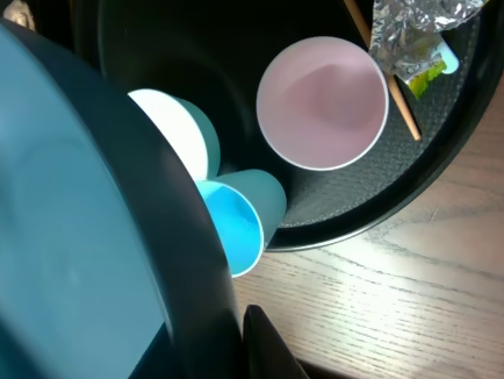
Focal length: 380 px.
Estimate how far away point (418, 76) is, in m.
0.225
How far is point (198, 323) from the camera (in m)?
0.071
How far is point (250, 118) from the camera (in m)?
0.331
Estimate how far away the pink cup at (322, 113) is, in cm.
21.4
